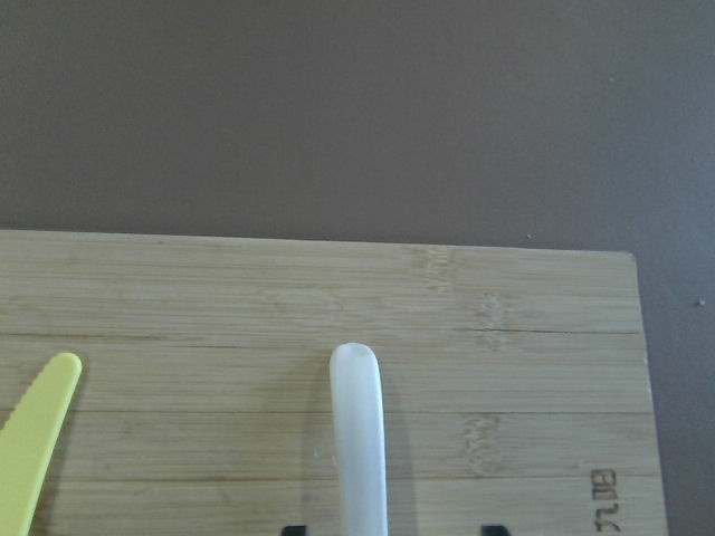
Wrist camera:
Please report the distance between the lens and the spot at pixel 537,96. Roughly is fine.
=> About 24 centimetres.
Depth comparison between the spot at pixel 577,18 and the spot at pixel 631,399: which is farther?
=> The spot at pixel 577,18.
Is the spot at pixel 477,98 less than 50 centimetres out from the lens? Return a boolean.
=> True
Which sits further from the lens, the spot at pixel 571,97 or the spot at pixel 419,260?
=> The spot at pixel 571,97.
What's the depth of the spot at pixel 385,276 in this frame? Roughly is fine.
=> About 20 centimetres.
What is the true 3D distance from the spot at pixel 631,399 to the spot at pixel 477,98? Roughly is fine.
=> About 14 centimetres.
